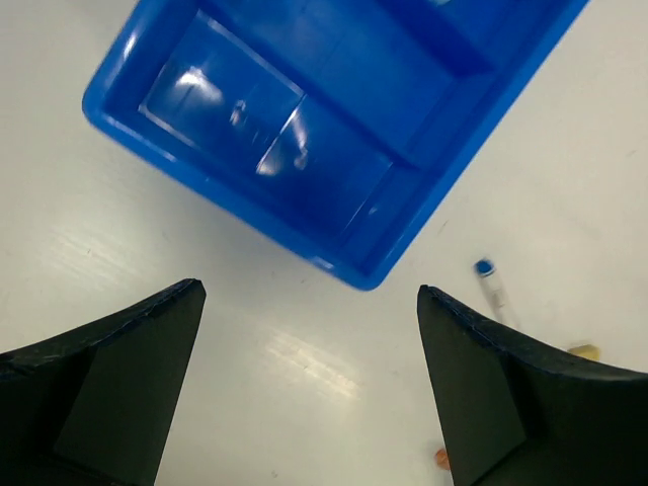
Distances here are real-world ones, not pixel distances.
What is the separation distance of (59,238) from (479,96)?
1.035 ft

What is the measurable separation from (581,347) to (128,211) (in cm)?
48.5

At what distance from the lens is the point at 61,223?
28.7cm

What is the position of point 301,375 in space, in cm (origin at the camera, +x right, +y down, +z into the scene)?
(-2.1, 12.0, 37.3)

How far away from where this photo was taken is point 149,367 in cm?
10.7

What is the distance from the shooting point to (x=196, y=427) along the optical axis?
0.364m

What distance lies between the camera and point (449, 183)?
25.6 cm

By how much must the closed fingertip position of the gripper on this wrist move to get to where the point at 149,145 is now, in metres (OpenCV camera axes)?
(-0.086, -0.070, 0.059)

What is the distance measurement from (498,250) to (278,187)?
0.222m

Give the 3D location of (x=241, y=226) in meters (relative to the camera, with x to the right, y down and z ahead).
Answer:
(-0.066, -0.016, 0.319)

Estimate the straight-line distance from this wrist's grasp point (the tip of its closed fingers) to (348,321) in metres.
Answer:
0.226

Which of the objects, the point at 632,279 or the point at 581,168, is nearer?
the point at 581,168

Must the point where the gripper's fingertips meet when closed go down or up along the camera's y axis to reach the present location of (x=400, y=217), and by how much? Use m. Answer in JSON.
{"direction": "up", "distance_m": 0.037}

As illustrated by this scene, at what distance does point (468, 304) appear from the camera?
1.292 ft

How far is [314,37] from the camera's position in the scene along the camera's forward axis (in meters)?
0.287

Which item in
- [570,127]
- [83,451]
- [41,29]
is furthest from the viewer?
[570,127]

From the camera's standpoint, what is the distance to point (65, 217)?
0.939ft

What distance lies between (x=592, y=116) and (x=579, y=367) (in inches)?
15.12

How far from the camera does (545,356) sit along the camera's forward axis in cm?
7.9

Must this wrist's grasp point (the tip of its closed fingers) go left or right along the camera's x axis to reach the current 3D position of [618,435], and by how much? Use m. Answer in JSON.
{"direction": "right", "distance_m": 0.045}

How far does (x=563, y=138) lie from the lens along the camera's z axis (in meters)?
0.364

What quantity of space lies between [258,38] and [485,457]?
0.930 feet

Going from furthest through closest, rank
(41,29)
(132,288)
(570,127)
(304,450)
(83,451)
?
(304,450), (570,127), (132,288), (41,29), (83,451)

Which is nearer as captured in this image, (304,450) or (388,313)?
(388,313)

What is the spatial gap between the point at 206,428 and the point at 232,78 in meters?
0.304

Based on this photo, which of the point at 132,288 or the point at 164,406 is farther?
the point at 132,288

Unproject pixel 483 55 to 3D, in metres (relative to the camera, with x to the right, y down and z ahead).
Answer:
(0.106, -0.128, 0.263)
